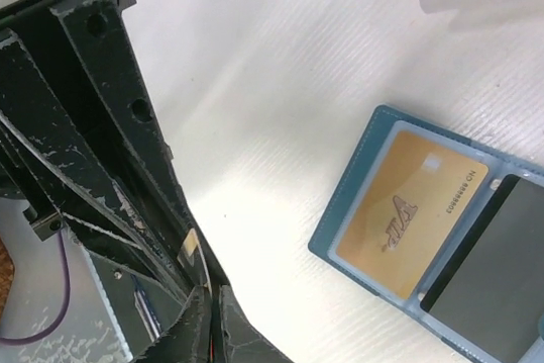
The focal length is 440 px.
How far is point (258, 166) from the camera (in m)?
0.34
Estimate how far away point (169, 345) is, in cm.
9.2
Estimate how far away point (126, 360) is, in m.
0.47
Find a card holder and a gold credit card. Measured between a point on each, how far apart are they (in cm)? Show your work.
Card holder: pixel (416, 253), depth: about 24.9 cm
Gold credit card: pixel (428, 179), depth: about 24.3 cm
Difference across the image: about 4.2 cm
Depth difference = 24.9 - 24.3 = 0.6 cm
Straight-line distance = sqrt(difference across the image^2 + depth difference^2) = sqrt(4.2^2 + 0.6^2) = 4.2 cm
